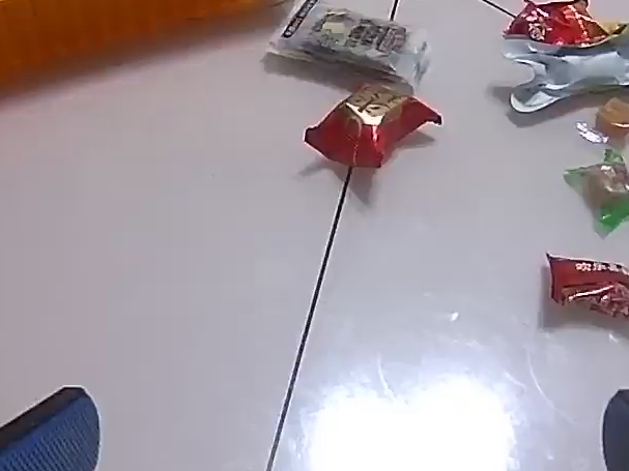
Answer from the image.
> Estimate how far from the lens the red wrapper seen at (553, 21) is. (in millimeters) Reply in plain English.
From the lens, the red wrapper seen at (553, 21) is about 458 millimeters away.
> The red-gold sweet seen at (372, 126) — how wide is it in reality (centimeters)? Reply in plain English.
To fit around the red-gold sweet seen at (372, 126), the fingers should spread 3.6 centimeters.
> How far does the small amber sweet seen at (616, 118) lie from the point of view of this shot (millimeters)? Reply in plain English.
From where the picture was taken, the small amber sweet seen at (616, 118) is about 418 millimeters away.
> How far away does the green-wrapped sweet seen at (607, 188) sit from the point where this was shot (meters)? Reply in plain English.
Measured from the camera, the green-wrapped sweet seen at (607, 188) is 0.382 meters away.
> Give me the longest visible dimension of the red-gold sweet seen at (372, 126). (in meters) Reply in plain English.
In real life, the red-gold sweet seen at (372, 126) is about 0.054 meters long.
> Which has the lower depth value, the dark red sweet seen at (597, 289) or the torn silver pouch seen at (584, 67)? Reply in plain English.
Of the dark red sweet seen at (597, 289) and the torn silver pouch seen at (584, 67), the lower depth value goes to the dark red sweet.
